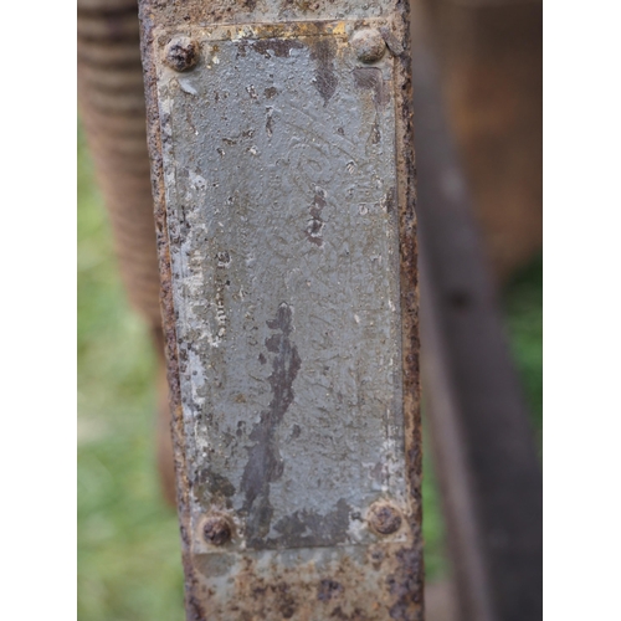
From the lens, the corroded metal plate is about 12 in away.
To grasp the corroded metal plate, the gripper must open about 2 in.
